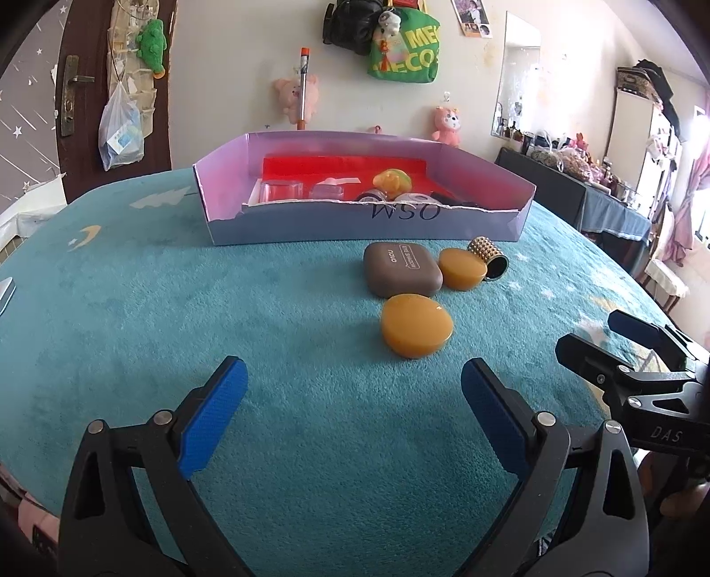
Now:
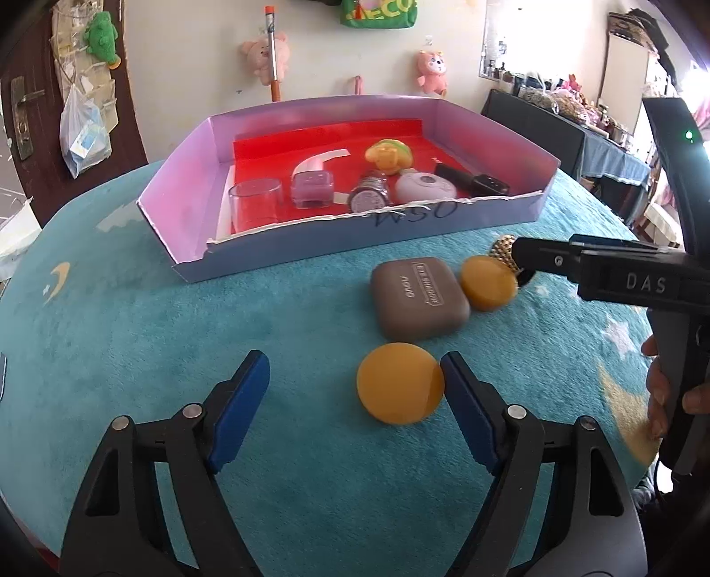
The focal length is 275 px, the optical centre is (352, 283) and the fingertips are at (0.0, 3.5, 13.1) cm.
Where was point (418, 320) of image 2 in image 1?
[398, 277]
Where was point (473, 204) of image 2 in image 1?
[454, 210]
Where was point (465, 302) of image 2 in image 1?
[439, 273]
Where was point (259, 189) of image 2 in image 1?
[286, 182]
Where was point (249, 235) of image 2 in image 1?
[276, 204]
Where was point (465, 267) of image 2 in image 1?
[443, 253]
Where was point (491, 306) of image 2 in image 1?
[463, 284]
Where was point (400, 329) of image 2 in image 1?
[383, 282]
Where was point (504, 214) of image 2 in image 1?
[484, 228]
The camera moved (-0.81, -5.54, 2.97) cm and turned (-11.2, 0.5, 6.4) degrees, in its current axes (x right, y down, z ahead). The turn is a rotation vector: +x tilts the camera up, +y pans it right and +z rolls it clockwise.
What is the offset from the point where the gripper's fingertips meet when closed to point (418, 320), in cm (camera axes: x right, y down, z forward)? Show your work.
Same point in image 1: (398, 277)
Lens distortion: small
Without the rotation = (398, 277) rotated by (11.2, -0.5, -6.4) degrees = (393, 217)
Disparity in y = 217 - 320 = -103 px
Pixels from centre = 217 - 283 = -66 px
Depth = (focal length * move down - pixels from centre * move ahead) / disparity = (275 * (-5.54) - (-66) * 2.97) / (-103) = (-1523.5 - (-196.02)) / (-103) = -1327.48 / (-103) = 12.9 cm
Right of the camera ~ 3.2 cm
Down from the camera ~ 1.8 cm
Offset = (right, down, depth) - fingertips = (3.2, 1.8, 12.9) - (0.0, 3.5, 13.1) = (3.2, -1.7, -0.2) cm
Between the fingers? maybe
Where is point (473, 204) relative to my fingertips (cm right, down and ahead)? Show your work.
Same point in image 1: (454, 210)
Lens distortion: large, but it mostly cancels out here
Without the rotation = (454, 210) rotated by (11.2, -0.5, -6.4) degrees = (447, 137)
Disparity in y = 137 - 204 = -67 px
Pixels from centre = 137 - 283 = -146 px
Depth = (focal length * move down - pixels from centre * move ahead) / disparity = (275 * (-5.54) - (-146) * 2.97) / (-67) = (-1523.5 - (-433.62)) / (-67) = -1089.88 / (-67) = 16.3 cm
Right of the camera ~ 8.0 cm
Down from the camera ~ -5.2 cm
Offset = (right, down, depth) - fingertips = (8.0, -5.2, 16.3) - (0.0, 3.5, 13.1) = (8.0, -8.7, 3.2) cm
Between the fingers? no
